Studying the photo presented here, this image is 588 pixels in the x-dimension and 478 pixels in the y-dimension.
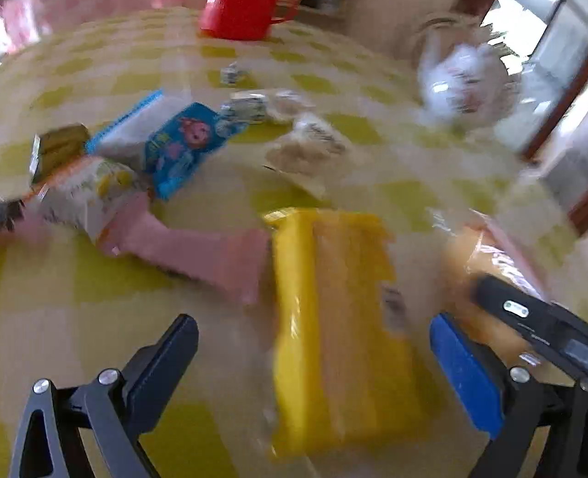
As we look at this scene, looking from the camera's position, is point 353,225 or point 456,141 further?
point 456,141

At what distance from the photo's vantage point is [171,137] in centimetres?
13.8

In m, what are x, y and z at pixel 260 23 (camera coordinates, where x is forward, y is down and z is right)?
(0.391, -0.378, -0.067)

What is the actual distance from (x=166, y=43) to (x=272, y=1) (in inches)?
7.79

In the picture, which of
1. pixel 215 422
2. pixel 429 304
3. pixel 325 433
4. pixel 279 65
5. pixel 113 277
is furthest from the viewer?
pixel 279 65

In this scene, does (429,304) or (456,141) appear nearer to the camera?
(429,304)

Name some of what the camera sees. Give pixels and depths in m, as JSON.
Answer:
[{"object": "yellow snack pack", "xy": [339, 329], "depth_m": 0.093}, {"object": "orange pack", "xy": [476, 269], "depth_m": 0.141}, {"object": "blue cartoon pack", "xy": [182, 146], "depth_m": 0.141}, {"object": "pink pack", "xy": [206, 251], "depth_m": 0.120}]

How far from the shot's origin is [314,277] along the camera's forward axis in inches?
4.04

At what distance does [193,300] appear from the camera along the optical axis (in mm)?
126

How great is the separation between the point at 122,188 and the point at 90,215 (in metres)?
0.029

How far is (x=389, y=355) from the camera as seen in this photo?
0.302ft

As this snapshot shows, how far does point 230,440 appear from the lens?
0.302 feet

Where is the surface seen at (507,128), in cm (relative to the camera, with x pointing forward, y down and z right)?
(123.1, -66.0, 125.4)

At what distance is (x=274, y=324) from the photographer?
0.130 meters

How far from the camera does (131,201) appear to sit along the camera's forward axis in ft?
0.418

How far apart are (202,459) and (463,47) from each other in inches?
21.67

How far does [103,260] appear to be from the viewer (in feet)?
0.402

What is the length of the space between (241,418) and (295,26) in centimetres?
79.5
